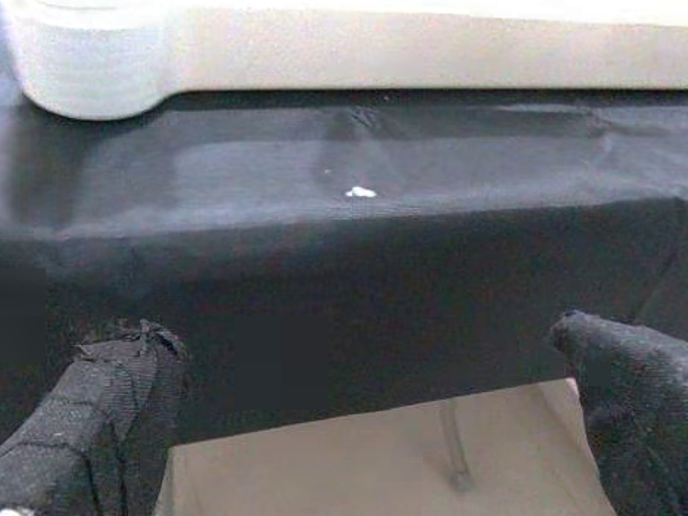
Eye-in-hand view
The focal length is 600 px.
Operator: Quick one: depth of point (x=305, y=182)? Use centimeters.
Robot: 20.5 centimeters or so.
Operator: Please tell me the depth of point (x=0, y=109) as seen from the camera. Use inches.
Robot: Depth: 8.1 inches.
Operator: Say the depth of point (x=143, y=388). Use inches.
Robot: It's roughly 3.1 inches from the lens.
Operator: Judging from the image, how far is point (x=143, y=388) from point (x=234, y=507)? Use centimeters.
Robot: Looks like 84.3 centimeters.
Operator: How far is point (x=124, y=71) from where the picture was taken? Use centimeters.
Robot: Close to 19.5 centimeters.
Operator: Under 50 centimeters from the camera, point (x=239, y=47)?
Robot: yes
